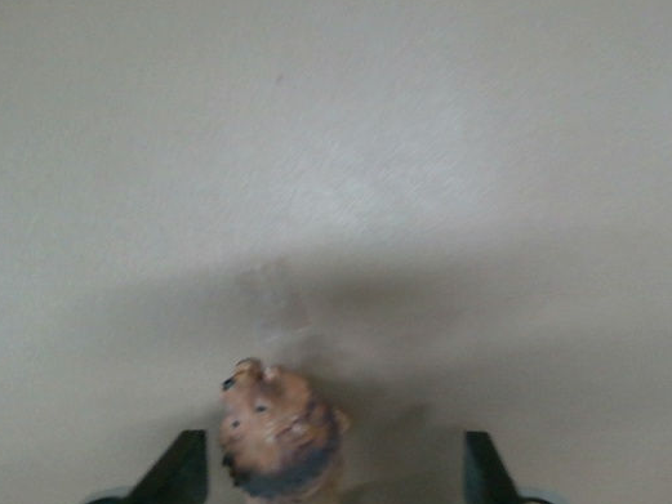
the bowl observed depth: Bowl not found.
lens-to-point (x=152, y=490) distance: 11.9cm.
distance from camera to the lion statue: 13.6cm.
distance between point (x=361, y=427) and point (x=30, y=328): 13.8cm.
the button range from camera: No button in this image.
